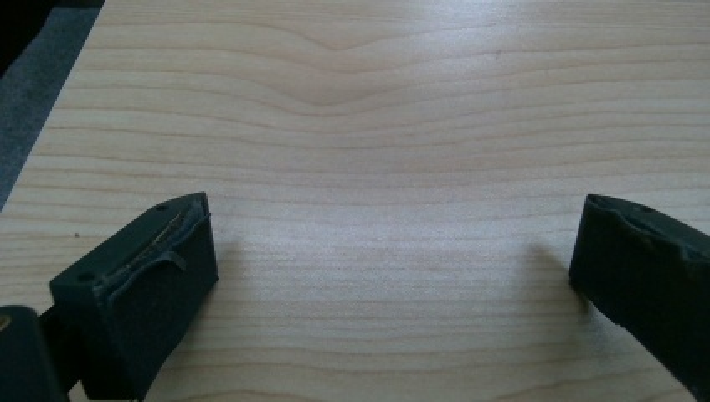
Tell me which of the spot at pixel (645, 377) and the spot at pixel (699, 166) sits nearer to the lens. The spot at pixel (645, 377).
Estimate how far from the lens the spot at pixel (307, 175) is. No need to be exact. 4 inches.
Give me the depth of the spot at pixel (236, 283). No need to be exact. 4 inches.
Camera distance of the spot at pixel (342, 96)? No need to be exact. 5 inches.
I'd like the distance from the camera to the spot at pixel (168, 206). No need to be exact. 3 inches.
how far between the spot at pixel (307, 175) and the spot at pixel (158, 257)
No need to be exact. 2 inches.
